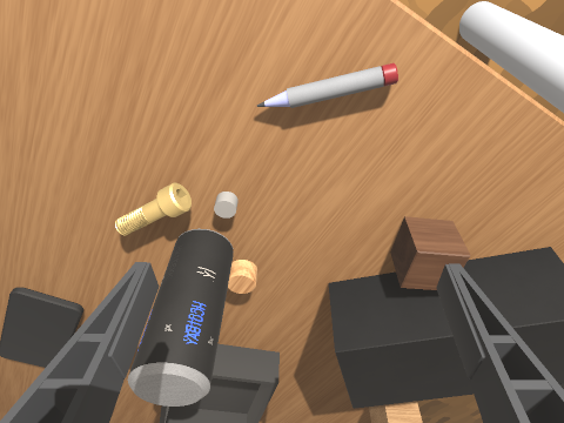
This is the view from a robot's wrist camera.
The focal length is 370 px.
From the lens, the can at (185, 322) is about 258 mm away.
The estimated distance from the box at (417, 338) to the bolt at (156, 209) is 240 mm.
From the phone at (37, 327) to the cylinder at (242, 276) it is 252 mm.
